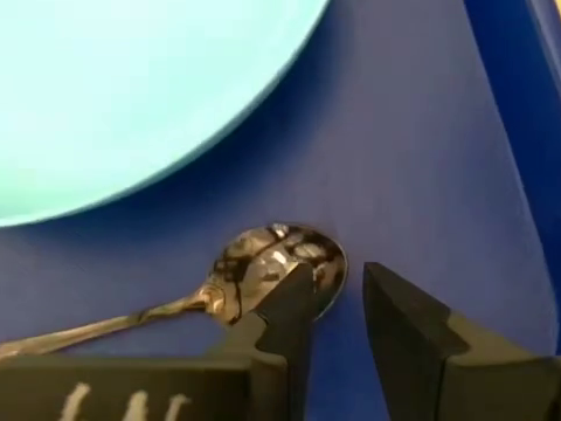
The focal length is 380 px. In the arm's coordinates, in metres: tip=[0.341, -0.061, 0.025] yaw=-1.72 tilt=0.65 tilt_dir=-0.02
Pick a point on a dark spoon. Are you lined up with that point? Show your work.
Dark spoon: pixel (274, 260)
Spot straight below the gripper: (337, 284)
Offset right in the image ≈ -0.022 m
Offset up in the image ≈ 0.008 m
Image right, in the arm's axes = (cos(yaw), sin(yaw)) = (cos(-1.72), sin(-1.72)) = (-0.149, -0.989)
Image up, in the arm's axes = (-sin(yaw), cos(yaw)) = (0.989, -0.149)
Move = offset right * image right + offset up * image up = -0.022 * (-0.149, -0.989) + 0.008 * (0.989, -0.149) = (0.011, 0.021) m
New position = tip + move = (0.341, -0.061) + (0.011, 0.021) = (0.352, -0.040) m
Distance to move = sqrt(0.011^2 + 0.021^2) = 0.024 m
Lined up (within 0.02 m)? 0.024 >= 0.02, so no
